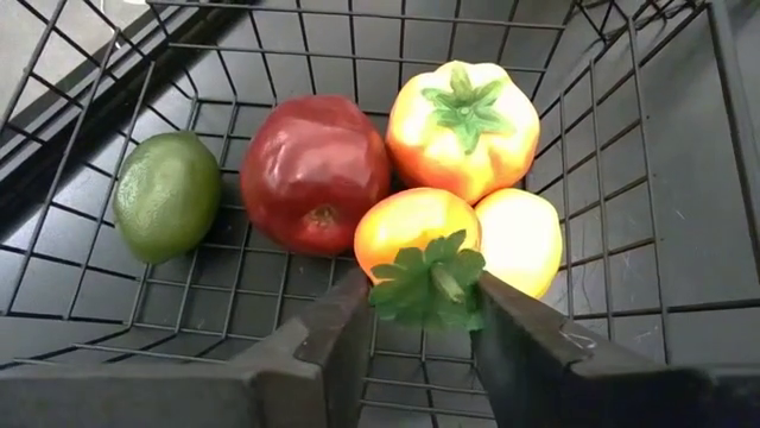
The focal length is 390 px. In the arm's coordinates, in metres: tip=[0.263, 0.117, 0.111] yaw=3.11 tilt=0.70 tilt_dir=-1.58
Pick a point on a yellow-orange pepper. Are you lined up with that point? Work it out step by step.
Yellow-orange pepper: at (467, 113)
Spot straight below the gripper: (419, 285)
Offset right in the image ≈ 0.029 m
Offset up in the image ≈ 0.091 m
Image right, in the arm's axes = (cos(yaw), sin(yaw)) = (cos(3.11), sin(3.11)) = (-1.000, 0.032)
Image up, in the arm's axes = (-sin(yaw), cos(yaw)) = (-0.032, -1.000)
Move = offset right · image right + offset up · image up = 0.029 · (-1.000, 0.032) + 0.091 · (-0.032, -1.000) = (-0.032, -0.090) m
Target = tip + move = (0.263, 0.117) + (-0.032, -0.090) = (0.231, 0.027) m
Distance to move = √((-0.032)² + (-0.090)²) = 0.096 m
Lined up (within 0.02 m)? 0.096 ≥ 0.02, so no
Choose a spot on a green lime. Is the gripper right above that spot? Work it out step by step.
Green lime: at (169, 194)
Spot straight below the gripper: (419, 285)
Offset right in the image ≈ -0.122 m
Offset up in the image ≈ 0.058 m
Image right, in the arm's axes = (cos(yaw), sin(yaw)) = (cos(3.11), sin(3.11)) = (-1.000, 0.032)
Image up, in the arm's axes = (-sin(yaw), cos(yaw)) = (-0.032, -1.000)
Move = offset right · image right + offset up · image up = -0.122 · (-1.000, 0.032) + 0.058 · (-0.032, -1.000) = (0.120, -0.062) m
Target = tip + move = (0.263, 0.117) + (0.120, -0.062) = (0.383, 0.055) m
Distance to move = √(0.120² + (-0.062)²) = 0.135 m
Lined up (within 0.02 m)? 0.135 ≥ 0.02, so no
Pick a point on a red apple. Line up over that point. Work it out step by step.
Red apple: at (311, 172)
Spot straight below the gripper: (419, 285)
Offset right in the image ≈ -0.043 m
Offset up in the image ≈ 0.058 m
Image right, in the arm's axes = (cos(yaw), sin(yaw)) = (cos(3.11), sin(3.11)) = (-1.000, 0.032)
Image up, in the arm's axes = (-sin(yaw), cos(yaw)) = (-0.032, -1.000)
Move = offset right · image right + offset up · image up = -0.043 · (-1.000, 0.032) + 0.058 · (-0.032, -1.000) = (0.041, -0.059) m
Target = tip + move = (0.263, 0.117) + (0.041, -0.059) = (0.304, 0.058) m
Distance to move = √(0.041² + (-0.059)²) = 0.072 m
Lined up before moving (within 0.02 m)? 0.072 ≥ 0.02, so no
